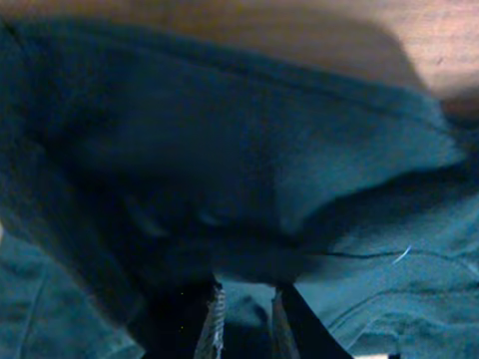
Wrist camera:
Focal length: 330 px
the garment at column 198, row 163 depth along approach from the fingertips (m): 0.02
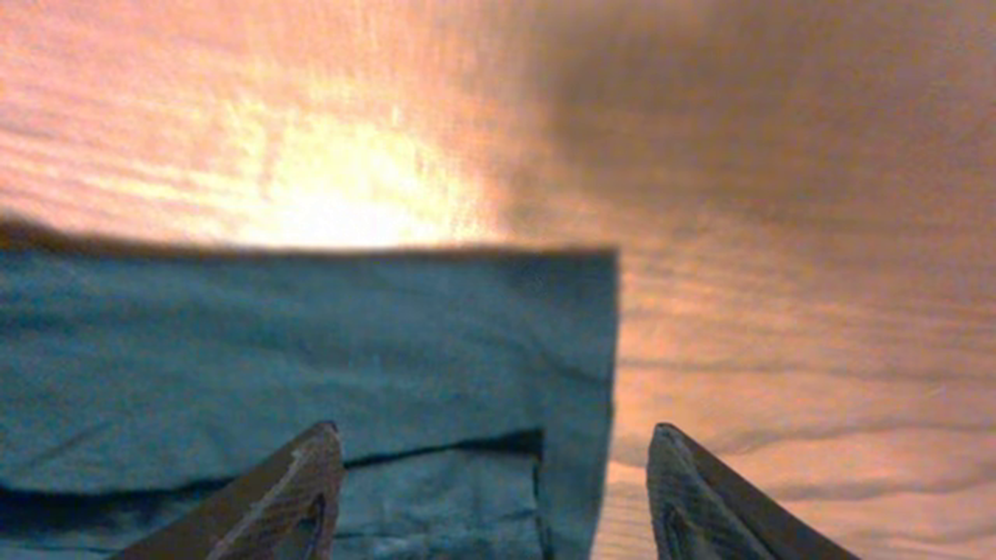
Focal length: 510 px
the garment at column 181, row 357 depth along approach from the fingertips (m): 0.08
